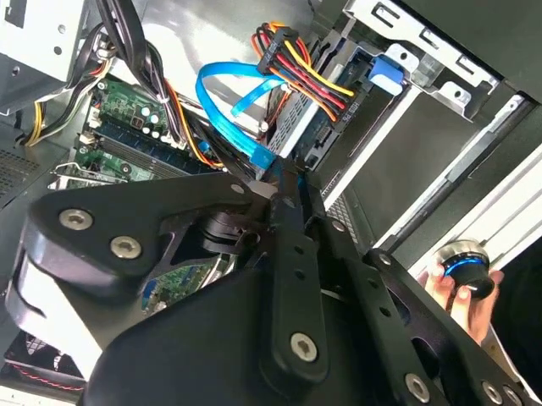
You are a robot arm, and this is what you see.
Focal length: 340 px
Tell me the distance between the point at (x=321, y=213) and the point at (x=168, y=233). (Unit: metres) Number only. 0.062
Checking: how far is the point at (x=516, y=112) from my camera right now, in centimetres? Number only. 16.2
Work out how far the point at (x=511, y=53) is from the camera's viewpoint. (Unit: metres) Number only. 0.144
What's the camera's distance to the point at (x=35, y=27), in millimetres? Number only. 147
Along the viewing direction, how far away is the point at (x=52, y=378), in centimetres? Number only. 29.8
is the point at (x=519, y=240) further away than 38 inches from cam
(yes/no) No.
